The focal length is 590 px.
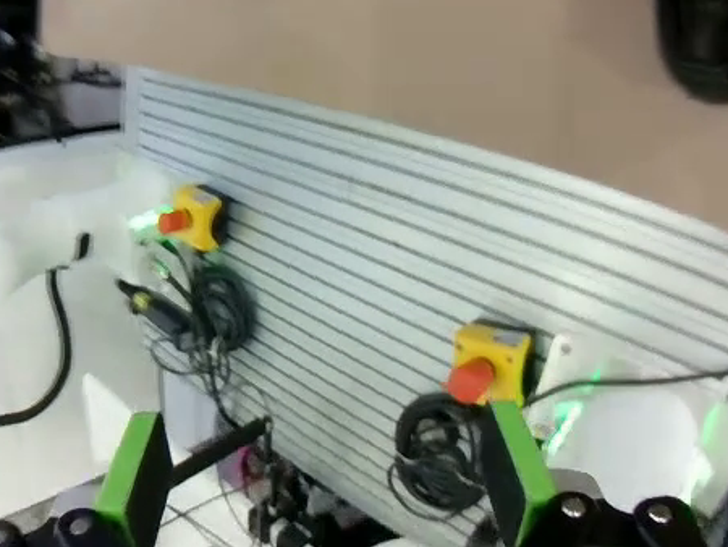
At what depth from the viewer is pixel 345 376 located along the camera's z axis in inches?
31.93

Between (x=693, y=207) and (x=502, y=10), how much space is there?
200 mm

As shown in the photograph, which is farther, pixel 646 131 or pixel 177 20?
pixel 177 20

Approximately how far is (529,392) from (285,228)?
15.41 inches

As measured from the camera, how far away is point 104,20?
0.716 meters

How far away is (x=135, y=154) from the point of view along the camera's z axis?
98.6 centimetres

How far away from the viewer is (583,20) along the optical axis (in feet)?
1.214

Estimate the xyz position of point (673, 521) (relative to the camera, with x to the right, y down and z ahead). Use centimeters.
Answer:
(5.8, 4.6, 9.1)

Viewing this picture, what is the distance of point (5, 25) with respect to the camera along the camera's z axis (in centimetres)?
277.9

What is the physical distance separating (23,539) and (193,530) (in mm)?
1030

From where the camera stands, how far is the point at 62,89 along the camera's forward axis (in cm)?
280.3

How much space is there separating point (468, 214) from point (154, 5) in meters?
0.455

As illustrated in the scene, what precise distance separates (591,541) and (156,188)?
0.921m

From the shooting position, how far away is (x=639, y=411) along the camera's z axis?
1.679ft

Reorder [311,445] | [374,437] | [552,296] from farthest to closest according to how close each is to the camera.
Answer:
1. [311,445]
2. [374,437]
3. [552,296]

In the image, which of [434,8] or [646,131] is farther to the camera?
[434,8]

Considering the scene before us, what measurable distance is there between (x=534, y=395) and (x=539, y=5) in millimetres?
401

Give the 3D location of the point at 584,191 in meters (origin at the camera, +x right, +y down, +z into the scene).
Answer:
(0.214, -0.077, 0.538)

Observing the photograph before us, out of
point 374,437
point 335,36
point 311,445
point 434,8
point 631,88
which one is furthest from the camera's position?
point 311,445

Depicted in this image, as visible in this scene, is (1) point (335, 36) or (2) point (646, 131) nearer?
(2) point (646, 131)

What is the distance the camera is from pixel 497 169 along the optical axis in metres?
0.588

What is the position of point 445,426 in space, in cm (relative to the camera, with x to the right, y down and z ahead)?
(10.0, 18.3, 68.7)

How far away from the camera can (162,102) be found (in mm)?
901
